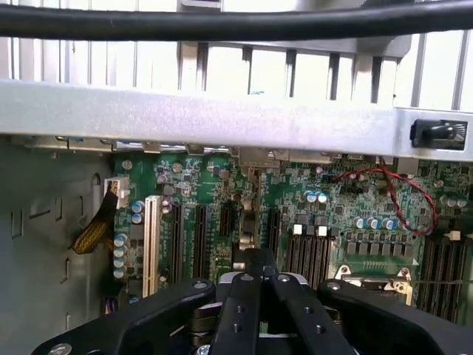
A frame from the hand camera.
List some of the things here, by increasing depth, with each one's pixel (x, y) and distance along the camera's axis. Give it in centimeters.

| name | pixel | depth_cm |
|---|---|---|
| silver metal bar | [26, 108] | 9.0 |
| white expansion slot | [152, 208] | 23.5 |
| green motherboard | [317, 226] | 23.7 |
| blue capacitor | [137, 206] | 24.0 |
| blue capacitor | [321, 197] | 24.1 |
| blue capacitor | [137, 218] | 24.1 |
| blue capacitor | [310, 196] | 24.2 |
| blue capacitor | [118, 252] | 24.3 |
| blue capacitor | [118, 262] | 24.3 |
| blue capacitor | [120, 240] | 24.3 |
| blue capacitor | [118, 273] | 24.4 |
| blue capacitor | [389, 224] | 24.7 |
| blue capacitor | [372, 222] | 24.7 |
| blue capacitor | [358, 222] | 24.8 |
| blue capacitor | [461, 203] | 24.8 |
| silver metal bar | [417, 86] | 26.7 |
| silver metal bar | [457, 91] | 26.9 |

